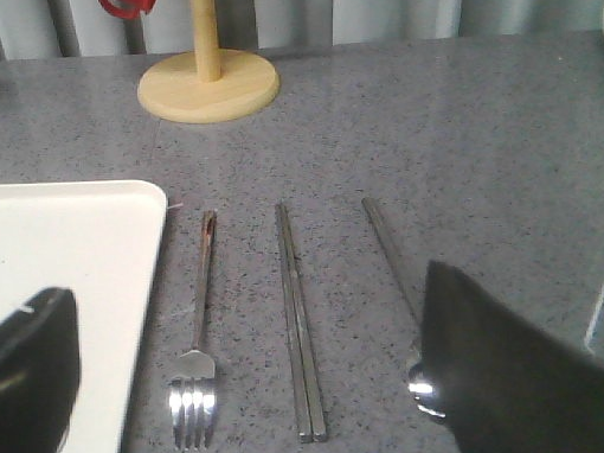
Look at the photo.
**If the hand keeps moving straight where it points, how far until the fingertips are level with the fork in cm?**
16.2

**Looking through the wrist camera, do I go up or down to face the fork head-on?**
down

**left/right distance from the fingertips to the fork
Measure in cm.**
left: 3.2

